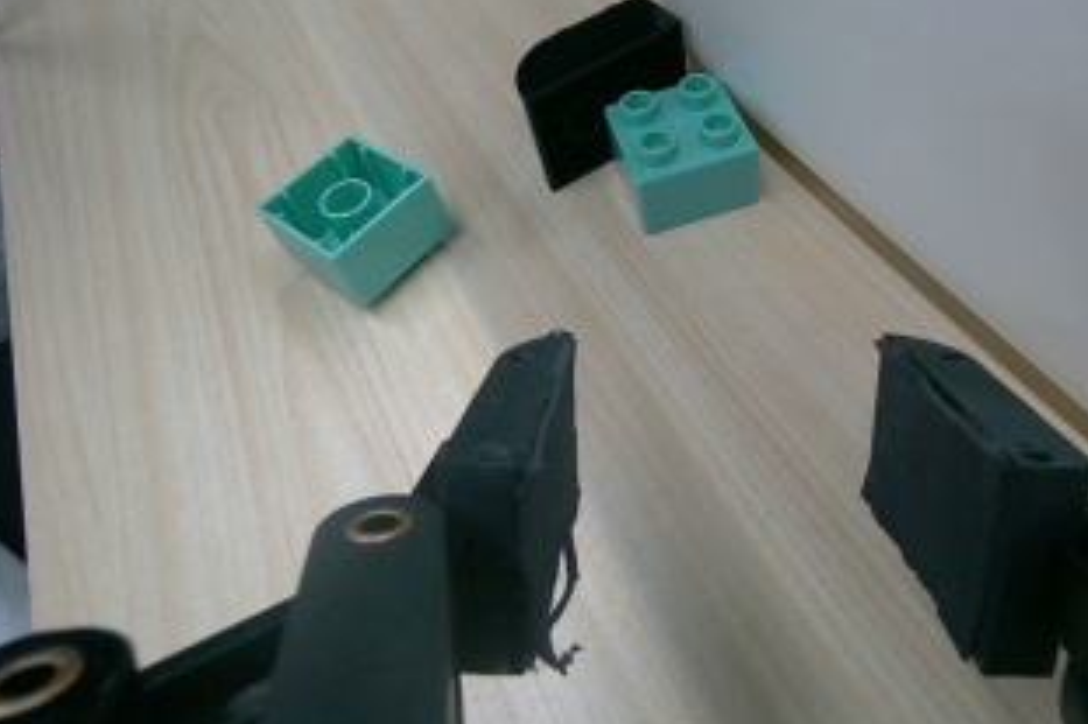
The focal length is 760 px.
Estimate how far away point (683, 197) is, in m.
0.19
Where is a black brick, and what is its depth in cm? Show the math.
Position in the image: (578, 78)
Edge pixels: (534, 125), (683, 40)
Size in the image = sqrt((683 - 534)**2 + (125 - 40)**2) = 172 px
True size ~ 4.5 cm
Depth = focal length * true size / size in the image = 760 * 4.5 / 172 = 19.9 cm
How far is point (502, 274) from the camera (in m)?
0.20
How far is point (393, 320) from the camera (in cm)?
19.0
